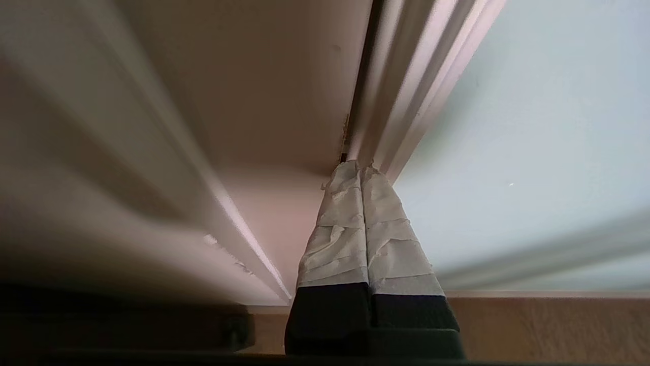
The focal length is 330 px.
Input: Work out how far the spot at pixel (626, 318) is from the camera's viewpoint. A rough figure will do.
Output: 79 centimeters
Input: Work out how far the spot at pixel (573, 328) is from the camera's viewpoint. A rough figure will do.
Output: 77 centimeters
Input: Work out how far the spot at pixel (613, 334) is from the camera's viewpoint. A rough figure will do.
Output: 77 centimeters
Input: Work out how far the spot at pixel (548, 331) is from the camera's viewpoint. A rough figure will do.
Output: 76 centimeters
